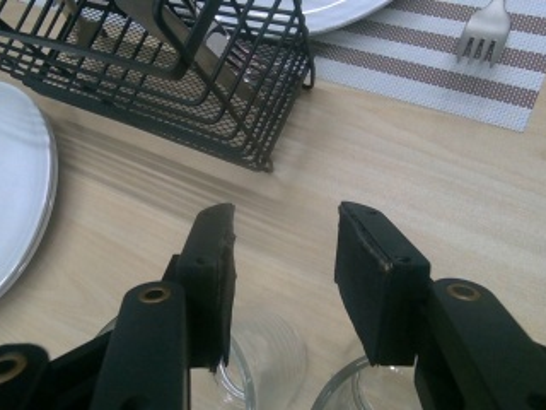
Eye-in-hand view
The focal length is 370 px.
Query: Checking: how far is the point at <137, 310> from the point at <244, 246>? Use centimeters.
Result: 17.0 cm
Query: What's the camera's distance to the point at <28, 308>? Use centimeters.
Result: 26.2 cm
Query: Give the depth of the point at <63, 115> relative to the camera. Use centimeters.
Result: 29.9 cm
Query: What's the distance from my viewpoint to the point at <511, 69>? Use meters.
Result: 0.219 m
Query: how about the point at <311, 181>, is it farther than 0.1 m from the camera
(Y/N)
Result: Y
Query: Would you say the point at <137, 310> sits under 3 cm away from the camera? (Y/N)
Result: N
